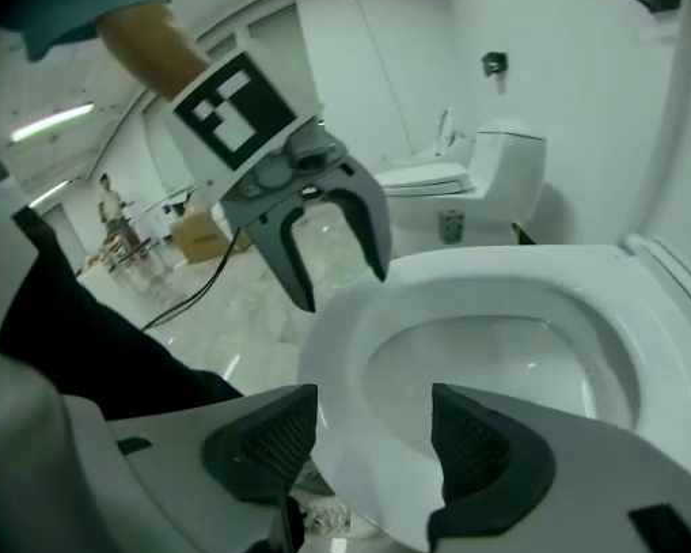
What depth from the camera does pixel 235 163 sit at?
109 millimetres

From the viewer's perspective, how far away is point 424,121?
1.770m

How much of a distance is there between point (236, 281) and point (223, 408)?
4.610 ft

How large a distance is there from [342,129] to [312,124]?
2.487 metres

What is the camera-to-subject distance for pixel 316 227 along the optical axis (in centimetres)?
165.2

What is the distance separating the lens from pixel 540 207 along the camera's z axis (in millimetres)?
695

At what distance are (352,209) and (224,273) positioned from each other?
1528mm

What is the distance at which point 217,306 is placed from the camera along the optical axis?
3.781 feet

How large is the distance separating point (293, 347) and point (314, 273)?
442mm

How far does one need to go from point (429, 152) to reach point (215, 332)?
6.729 ft

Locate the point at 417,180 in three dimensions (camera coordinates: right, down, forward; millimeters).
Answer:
(250, -351, 676)

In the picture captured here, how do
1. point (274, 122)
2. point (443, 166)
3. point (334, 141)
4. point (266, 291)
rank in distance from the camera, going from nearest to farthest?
point (274, 122), point (334, 141), point (443, 166), point (266, 291)

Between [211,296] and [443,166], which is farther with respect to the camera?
[211,296]

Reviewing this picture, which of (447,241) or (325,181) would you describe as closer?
(325,181)

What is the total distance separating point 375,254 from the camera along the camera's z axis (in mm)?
187

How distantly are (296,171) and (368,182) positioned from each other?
0.061 m

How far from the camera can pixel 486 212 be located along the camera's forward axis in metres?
0.628

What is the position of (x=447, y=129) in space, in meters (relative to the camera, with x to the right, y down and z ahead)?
(0.738, -1.145, 1.276)

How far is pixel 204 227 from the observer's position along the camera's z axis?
1.513 metres

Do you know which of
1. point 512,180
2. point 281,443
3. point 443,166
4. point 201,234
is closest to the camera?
point 281,443

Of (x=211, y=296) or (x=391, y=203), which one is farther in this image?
(x=211, y=296)

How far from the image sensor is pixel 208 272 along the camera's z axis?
4.974 ft

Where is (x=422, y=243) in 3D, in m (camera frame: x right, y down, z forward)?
(0.330, -0.144, 0.840)
